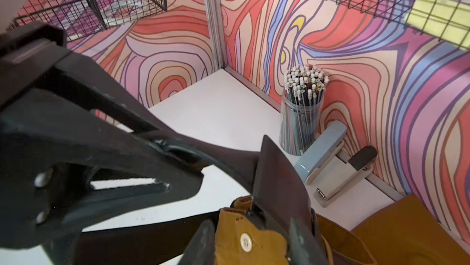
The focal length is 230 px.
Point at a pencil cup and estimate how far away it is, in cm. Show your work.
Location: (297, 126)
Opposite edges: (281, 124), (315, 129)
Apparent size = √((315 - 281)² + (129 - 124)²) = 34 px
Physical size ≈ 7.4 cm
Depth = focal length × physical size / apparent size = 230 × 7.4 / 34 = 50.1 cm
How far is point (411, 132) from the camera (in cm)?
43.1
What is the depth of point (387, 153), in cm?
48.5
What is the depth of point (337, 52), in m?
0.474
